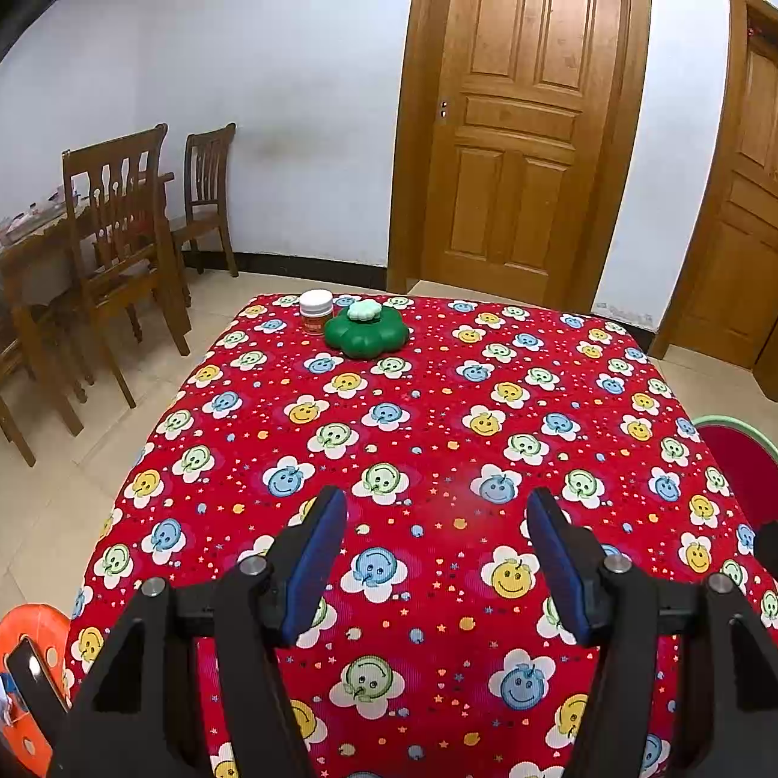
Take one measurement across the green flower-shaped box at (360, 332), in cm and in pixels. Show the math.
True span ≈ 9.4 cm
Edge pixels: (324, 334), (408, 331)
Apparent span = √((408 − 324)² + (334 − 331)²) = 84 px
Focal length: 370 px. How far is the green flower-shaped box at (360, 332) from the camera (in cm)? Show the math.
Distance from the camera = focal length × true span / apparent span = 370 × 9.4 / 84 = 41.4 cm
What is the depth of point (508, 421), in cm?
33.2
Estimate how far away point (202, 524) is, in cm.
21.5
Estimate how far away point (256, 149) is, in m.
1.42
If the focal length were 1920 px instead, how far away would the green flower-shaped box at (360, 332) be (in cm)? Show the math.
Distance from the camera = focal length × true span / apparent span = 1920 × 9.4 / 84 = 214.9 cm
